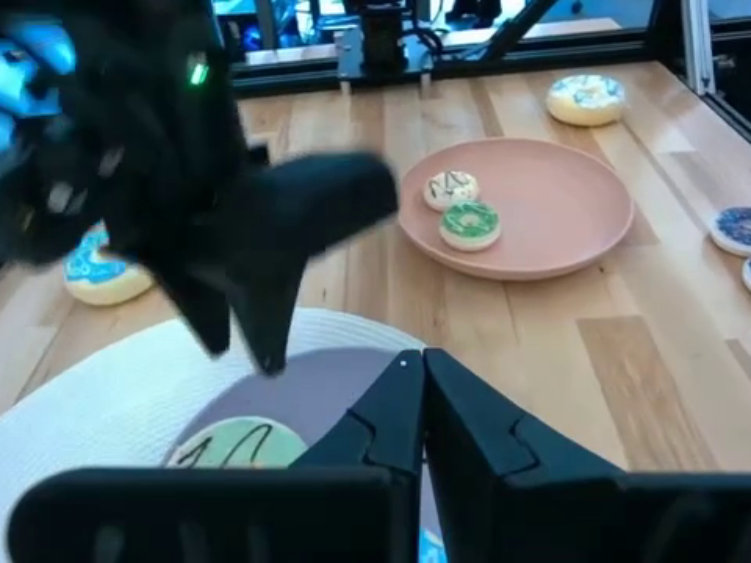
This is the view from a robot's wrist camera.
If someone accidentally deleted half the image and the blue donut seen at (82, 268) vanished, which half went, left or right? left
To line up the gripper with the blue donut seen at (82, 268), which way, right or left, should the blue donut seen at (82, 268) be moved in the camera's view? right
